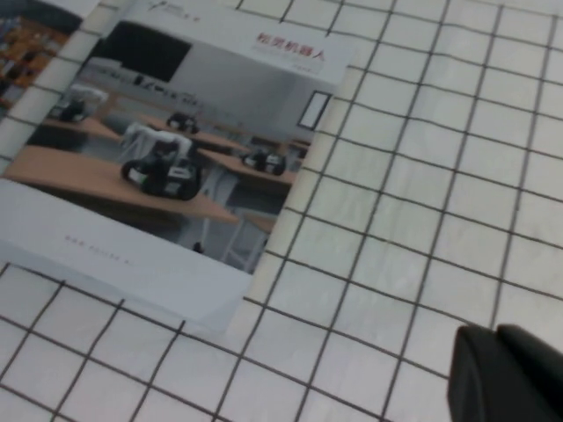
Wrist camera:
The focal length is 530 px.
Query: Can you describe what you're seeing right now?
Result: I see a printed sheet with a photo of small machines on wooden desks, lying on a white surface with a dark grid, with a dark object at the lower right edge.
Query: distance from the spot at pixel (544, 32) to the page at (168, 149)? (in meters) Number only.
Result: 0.331
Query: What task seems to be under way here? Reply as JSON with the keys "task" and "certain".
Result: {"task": "unclear; possibly handling or viewing a printed sheet lying on a tiled surface", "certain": false}
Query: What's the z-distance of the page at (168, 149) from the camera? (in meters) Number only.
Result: 0.415
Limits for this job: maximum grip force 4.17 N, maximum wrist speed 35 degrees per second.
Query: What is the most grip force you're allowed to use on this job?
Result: The maximum grip force is 4.17 N.
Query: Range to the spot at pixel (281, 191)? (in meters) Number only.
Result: 0.398
